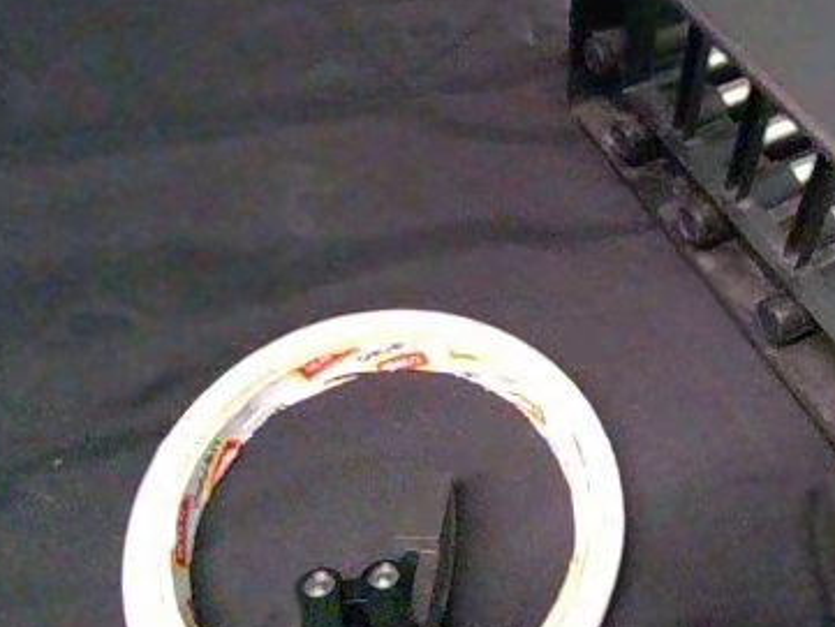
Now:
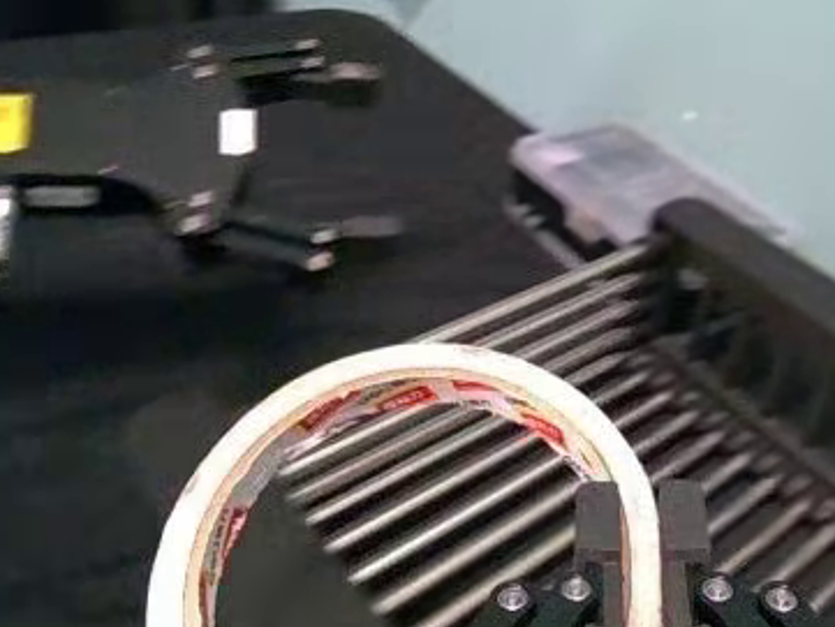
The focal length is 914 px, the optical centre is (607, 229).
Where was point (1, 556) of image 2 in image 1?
[351, 59]
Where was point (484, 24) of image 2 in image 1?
out of view
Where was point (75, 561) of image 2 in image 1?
[432, 74]
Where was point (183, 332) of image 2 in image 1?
out of view
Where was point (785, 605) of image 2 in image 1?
on the gripper
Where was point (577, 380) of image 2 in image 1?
out of view
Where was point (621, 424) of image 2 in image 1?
out of view
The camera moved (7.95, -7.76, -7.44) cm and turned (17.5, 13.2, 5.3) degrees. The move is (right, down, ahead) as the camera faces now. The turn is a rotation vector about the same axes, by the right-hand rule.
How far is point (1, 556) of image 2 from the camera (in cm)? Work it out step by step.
Same point in image 1: (351, 59)
Lens distortion: small
Without the rotation = (351, 59) rotated by (-17.5, -13.2, -5.3) degrees = (102, 376)
Disparity in y = 376 - 556 = -180 px
Pixels from centre = 376 - 229 = 147 px
Depth = (focal length × move down - pixels from centre × move ahead) / disparity = (914 × (-7.76) - 147 × (-7.44)) / (-180) = (-7092.64 - (-1093.68)) / (-180) = -5998.96 / (-180) = 33.3 cm
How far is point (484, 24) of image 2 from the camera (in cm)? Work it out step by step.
Same point in image 1: out of view, so can't triangulate
Depth ≈ 71.7 cm
